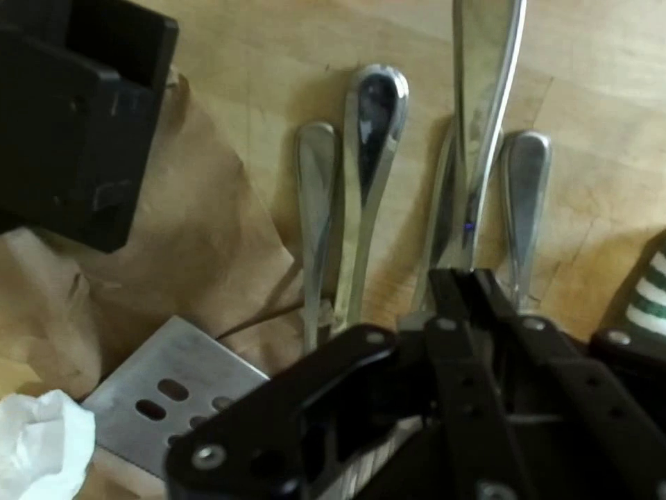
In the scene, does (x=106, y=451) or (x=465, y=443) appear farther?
(x=106, y=451)

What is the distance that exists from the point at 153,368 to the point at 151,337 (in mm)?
16

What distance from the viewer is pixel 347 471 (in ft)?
0.371

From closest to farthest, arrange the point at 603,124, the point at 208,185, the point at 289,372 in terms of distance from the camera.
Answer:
the point at 289,372, the point at 603,124, the point at 208,185

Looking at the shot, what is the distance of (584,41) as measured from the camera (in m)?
0.187

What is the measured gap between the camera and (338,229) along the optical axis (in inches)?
8.66

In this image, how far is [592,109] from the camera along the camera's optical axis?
19.4 centimetres

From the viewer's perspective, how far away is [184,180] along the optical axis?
22.1cm

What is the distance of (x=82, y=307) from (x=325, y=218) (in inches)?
4.67

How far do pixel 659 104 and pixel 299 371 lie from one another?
17.7 centimetres

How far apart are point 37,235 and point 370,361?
186mm

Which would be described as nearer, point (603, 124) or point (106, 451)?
point (603, 124)

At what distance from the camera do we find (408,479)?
0.081 m

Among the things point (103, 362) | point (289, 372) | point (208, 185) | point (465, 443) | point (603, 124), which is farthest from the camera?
point (103, 362)

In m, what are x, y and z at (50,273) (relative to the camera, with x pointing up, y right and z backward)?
(-0.010, -0.123, -0.232)

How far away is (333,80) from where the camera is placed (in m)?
0.203

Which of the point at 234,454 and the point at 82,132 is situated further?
the point at 82,132

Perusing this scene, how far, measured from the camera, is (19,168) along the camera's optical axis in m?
0.180

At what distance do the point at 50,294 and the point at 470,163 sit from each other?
18.7cm

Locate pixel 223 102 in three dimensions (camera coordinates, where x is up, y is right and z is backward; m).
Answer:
(0.060, -0.045, -0.211)

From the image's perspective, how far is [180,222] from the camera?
0.744 feet

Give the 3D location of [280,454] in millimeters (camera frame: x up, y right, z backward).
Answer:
(-35, -9, -87)

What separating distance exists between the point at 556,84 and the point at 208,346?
18.3 centimetres
